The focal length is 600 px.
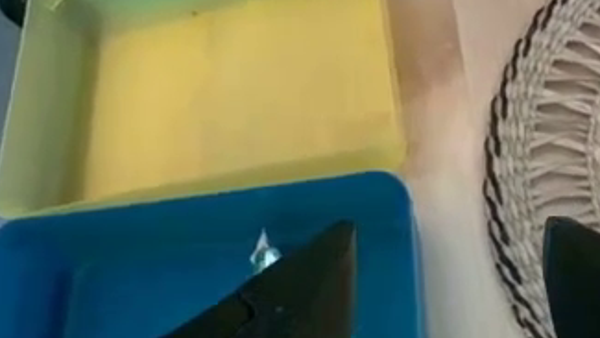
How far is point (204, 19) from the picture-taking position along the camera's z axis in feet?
1.593

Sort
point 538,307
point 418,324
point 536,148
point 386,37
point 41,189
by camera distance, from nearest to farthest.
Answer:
point 418,324
point 538,307
point 536,148
point 386,37
point 41,189

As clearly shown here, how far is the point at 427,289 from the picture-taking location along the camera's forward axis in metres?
0.346

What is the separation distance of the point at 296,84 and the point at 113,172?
147 millimetres

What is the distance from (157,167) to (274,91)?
0.098m

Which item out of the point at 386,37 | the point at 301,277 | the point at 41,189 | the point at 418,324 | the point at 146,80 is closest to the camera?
the point at 301,277

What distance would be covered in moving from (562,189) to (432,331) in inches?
4.36

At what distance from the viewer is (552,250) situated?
0.324 ft

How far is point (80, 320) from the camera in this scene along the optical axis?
42.3cm

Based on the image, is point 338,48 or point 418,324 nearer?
point 418,324

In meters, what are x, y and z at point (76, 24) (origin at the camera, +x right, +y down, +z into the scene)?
(-0.169, -0.112, 0.490)

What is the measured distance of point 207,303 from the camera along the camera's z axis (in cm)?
39.5

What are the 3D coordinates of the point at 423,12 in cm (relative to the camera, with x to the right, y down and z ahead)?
(8.9, -11.2, 41.5)

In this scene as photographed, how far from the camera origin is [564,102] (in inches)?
13.59

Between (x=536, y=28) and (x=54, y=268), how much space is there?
0.353m

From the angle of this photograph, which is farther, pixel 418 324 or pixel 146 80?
pixel 146 80

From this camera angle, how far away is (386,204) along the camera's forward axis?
34.2cm

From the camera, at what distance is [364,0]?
1.429ft

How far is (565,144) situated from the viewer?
1.103 ft

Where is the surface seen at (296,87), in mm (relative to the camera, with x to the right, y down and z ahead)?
(-1, -58, 431)

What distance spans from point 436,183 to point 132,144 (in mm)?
229

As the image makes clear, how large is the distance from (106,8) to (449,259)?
1.090 ft

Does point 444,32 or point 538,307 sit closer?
point 538,307
